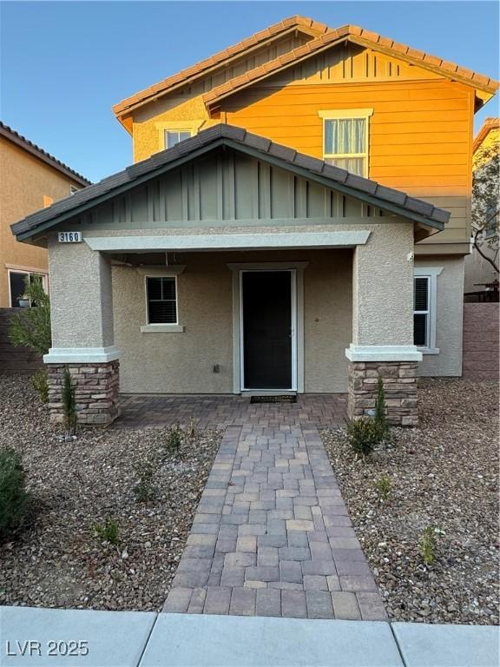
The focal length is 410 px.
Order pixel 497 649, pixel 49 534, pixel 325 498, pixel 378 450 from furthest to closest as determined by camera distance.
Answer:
pixel 378 450 > pixel 325 498 > pixel 49 534 > pixel 497 649

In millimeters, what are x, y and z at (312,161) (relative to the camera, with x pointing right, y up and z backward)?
(810, 2250, -5336)

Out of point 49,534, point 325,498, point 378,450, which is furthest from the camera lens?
point 378,450

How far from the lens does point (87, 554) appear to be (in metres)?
2.99

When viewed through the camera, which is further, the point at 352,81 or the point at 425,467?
the point at 352,81

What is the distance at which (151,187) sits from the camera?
19.0 feet

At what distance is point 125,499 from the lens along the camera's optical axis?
3.81m

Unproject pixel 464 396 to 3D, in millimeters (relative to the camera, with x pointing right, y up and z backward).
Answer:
(4037, -1183, -7680)

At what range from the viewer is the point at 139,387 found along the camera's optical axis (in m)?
8.32

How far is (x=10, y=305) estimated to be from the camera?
11.6 m

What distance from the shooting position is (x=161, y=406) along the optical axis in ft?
24.3

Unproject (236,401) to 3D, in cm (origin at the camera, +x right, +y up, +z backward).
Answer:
(-25, -127, -764)

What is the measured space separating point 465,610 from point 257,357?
5.99 metres

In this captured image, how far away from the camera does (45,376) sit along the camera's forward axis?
24.4 feet

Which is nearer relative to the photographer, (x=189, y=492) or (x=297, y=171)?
(x=189, y=492)

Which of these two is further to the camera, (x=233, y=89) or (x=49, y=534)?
(x=233, y=89)

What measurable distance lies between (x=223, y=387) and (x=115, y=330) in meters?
2.50

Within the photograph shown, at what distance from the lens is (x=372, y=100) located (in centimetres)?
855

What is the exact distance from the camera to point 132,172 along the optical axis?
5.44 m

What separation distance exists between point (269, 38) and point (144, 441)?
9.23 metres

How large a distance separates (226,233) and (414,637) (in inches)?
192

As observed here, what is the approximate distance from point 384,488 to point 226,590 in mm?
1800

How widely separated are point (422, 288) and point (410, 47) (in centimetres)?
491
